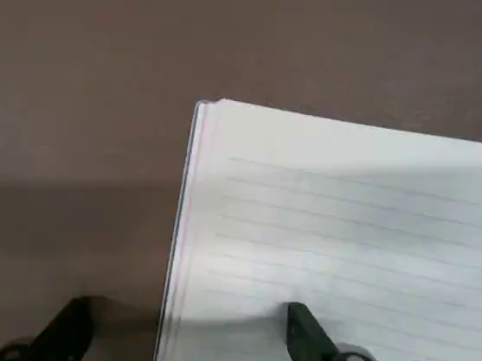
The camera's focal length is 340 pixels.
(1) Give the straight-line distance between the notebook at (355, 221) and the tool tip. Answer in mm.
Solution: From the end effector fingertips to the notebook at (355, 221) it is 81 millimetres.
